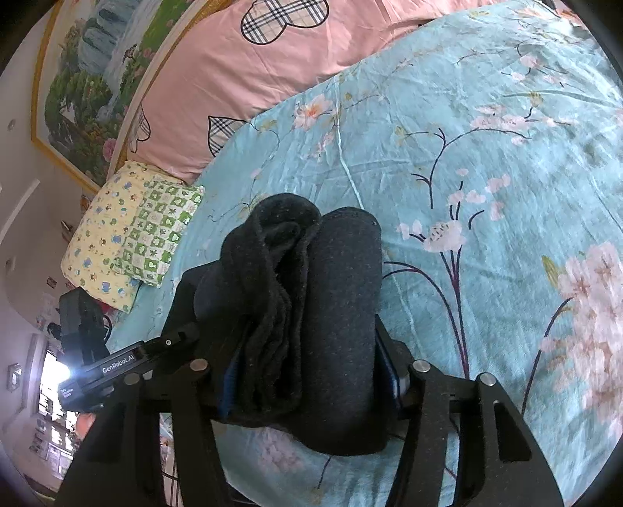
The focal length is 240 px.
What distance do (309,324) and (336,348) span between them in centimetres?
1.6

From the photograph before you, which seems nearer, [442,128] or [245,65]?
[442,128]

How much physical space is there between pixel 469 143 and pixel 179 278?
549mm

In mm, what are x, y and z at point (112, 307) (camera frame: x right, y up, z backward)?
(-638, -164, -571)

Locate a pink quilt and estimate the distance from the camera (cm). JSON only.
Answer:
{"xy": [273, 78], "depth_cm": 46.2}

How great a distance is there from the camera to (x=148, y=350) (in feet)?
0.506

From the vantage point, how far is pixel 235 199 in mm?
452

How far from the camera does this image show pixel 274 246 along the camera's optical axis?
0.109 meters

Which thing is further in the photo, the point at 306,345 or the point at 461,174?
the point at 461,174

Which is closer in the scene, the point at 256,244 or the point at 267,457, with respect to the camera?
the point at 256,244

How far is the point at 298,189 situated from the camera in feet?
1.015

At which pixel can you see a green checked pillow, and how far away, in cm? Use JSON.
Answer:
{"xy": [156, 234], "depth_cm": 61.0}

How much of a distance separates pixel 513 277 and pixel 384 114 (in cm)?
23.8

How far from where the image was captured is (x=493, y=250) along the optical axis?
0.091m

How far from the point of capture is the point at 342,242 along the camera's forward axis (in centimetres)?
11.7

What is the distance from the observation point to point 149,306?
558mm

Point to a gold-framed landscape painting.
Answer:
(90, 86)

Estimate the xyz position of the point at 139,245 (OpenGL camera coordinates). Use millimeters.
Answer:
(-510, 36, -591)

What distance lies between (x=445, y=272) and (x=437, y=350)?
39 millimetres

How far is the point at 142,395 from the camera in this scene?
0.056 metres
